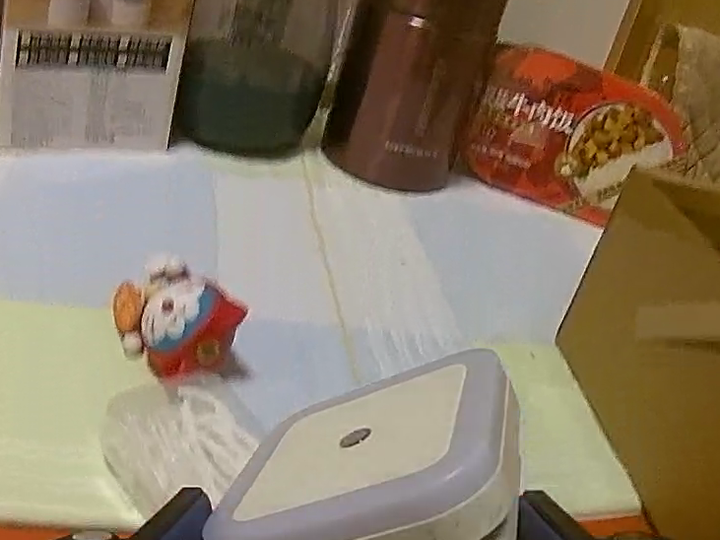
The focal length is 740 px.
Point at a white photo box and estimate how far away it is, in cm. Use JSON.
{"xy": [99, 17], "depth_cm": 44.4}
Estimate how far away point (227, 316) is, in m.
0.339
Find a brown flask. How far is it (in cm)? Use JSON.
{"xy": [431, 65], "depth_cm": 52.9}
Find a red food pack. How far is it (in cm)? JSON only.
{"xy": [573, 132], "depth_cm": 60.9}
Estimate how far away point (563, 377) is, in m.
0.439
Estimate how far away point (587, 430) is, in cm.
40.6
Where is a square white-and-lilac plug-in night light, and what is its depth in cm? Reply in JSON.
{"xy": [373, 464], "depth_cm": 13.5}
